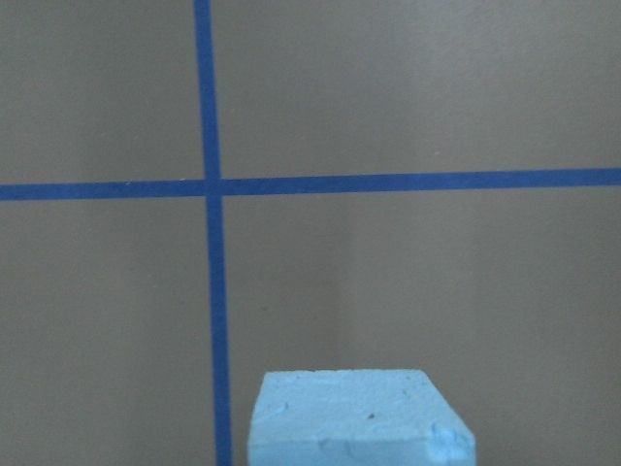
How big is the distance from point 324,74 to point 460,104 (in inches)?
3.08

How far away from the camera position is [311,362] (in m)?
0.260

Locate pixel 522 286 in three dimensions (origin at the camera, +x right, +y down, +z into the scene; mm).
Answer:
(120, 31, 253)

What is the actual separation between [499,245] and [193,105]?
191 millimetres

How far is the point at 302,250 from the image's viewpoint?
258 millimetres

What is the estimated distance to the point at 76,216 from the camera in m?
0.263

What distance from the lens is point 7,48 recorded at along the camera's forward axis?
26.1 centimetres

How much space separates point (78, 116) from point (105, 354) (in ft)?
0.462

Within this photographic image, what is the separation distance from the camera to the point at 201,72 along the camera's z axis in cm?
25.7

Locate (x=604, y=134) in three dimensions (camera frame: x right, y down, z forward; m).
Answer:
(0.163, -0.054, 0.248)

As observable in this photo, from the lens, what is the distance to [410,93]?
252mm

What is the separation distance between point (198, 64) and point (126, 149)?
64mm

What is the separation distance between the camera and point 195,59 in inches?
10.10

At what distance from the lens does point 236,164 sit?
257 mm

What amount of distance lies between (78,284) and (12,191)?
6.8cm

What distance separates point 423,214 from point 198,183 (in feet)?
0.427

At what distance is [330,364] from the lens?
26.0 cm

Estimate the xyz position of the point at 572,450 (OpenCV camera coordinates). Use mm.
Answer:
(150, 126, 255)
